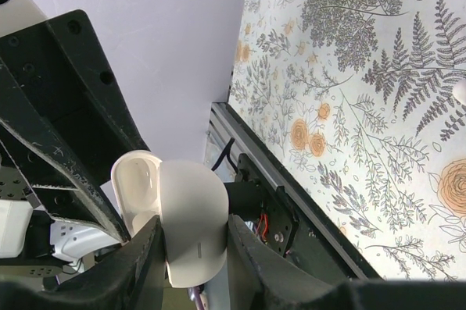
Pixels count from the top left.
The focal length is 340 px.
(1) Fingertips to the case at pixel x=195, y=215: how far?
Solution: Roughly 2.7cm.
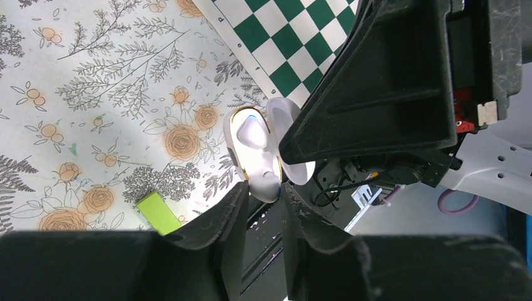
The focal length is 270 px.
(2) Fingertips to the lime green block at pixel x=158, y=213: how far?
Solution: Roughly 19.7cm.
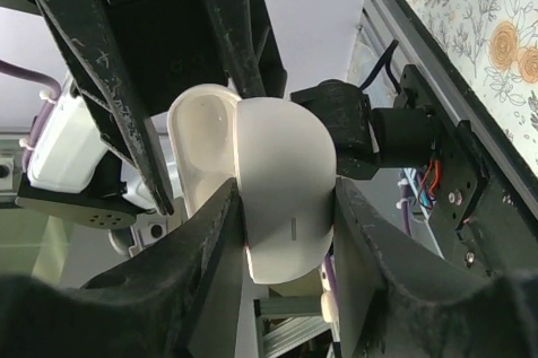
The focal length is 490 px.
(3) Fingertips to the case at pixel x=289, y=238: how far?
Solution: Roughly 2.2cm.
